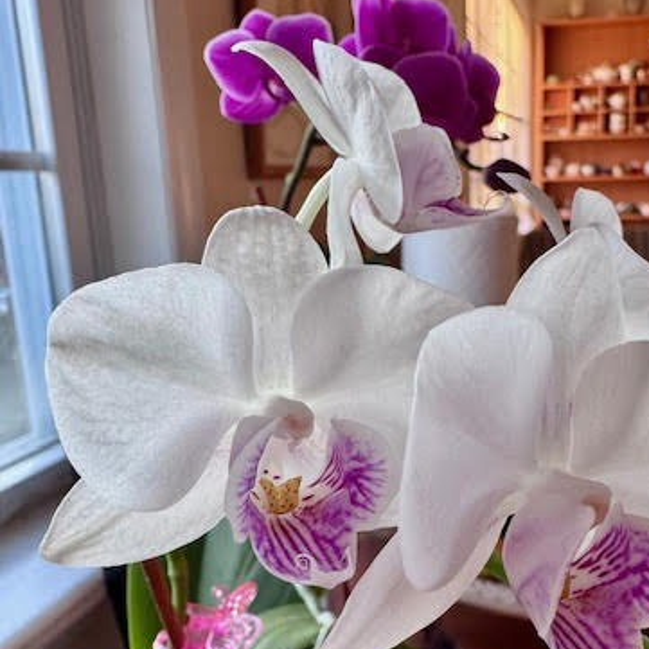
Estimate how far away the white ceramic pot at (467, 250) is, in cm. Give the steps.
Edge pixels: (400, 255), (519, 255)
Real size ≈ 13.8 cm
Size in the image = 519 - 400 = 119 px
Focal length ≈ 940 px
Depth = focal length · real size / size in the image = 940 · 13.8 / 119 = 109.0 cm
